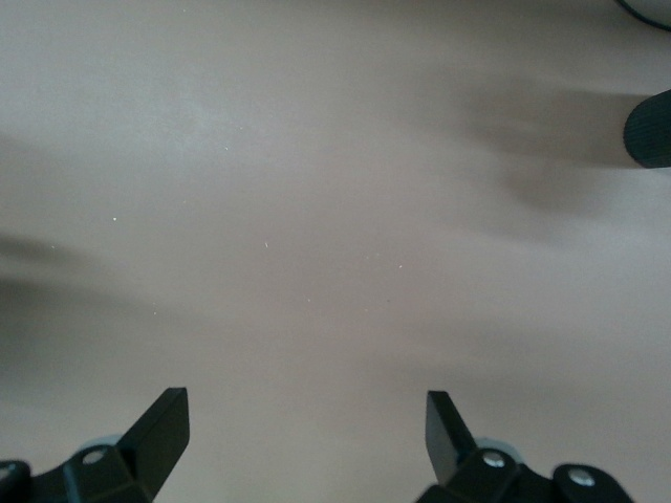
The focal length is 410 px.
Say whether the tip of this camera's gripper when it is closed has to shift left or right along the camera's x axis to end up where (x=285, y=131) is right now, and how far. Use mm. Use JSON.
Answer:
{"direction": "left", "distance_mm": 61}

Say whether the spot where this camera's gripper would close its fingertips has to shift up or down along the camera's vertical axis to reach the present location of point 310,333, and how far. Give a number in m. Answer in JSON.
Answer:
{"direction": "down", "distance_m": 0.057}

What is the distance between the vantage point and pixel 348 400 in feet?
1.969

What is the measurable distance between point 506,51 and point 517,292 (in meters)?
0.325

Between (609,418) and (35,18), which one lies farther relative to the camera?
(609,418)

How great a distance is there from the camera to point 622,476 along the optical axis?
600mm

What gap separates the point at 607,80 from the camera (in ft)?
1.736

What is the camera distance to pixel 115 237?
1.900ft

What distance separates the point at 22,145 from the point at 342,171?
1.483 feet

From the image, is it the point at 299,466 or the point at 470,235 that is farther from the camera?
the point at 299,466

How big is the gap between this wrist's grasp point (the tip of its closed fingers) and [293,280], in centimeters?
41.9

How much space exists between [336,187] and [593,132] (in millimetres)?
353

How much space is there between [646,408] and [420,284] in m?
0.379

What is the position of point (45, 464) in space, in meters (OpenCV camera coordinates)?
(-0.458, 0.332, 0.630)

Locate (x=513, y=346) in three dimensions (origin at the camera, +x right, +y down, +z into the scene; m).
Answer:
(0.252, 0.134, 0.581)

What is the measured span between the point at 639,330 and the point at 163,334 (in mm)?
687

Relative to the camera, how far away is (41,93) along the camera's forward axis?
0.556 meters

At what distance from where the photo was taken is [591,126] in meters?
0.537

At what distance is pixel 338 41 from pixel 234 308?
395mm

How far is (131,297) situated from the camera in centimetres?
59.0

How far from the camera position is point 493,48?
529mm

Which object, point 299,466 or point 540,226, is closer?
point 540,226

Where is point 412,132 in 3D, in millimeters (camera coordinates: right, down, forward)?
(100, -163, 547)

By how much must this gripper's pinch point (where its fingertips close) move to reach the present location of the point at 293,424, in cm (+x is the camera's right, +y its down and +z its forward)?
(-5.7, 19.9, 44.4)

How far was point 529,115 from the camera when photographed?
53.9cm
